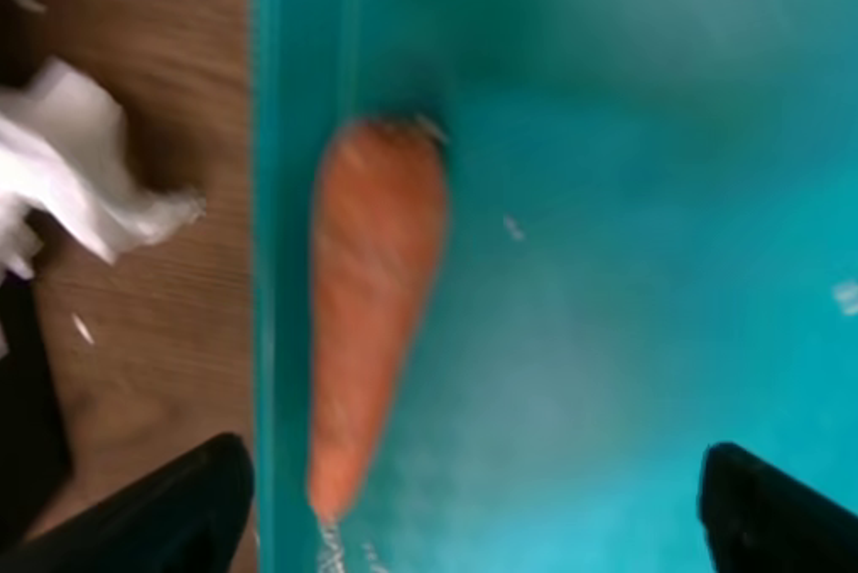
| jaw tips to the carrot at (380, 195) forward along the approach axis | 3.8 centimeters |
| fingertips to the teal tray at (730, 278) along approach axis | 5.5 centimeters |
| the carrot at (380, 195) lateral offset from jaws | 1.9 centimeters to the left |
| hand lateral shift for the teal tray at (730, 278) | 6.6 centimeters to the right |
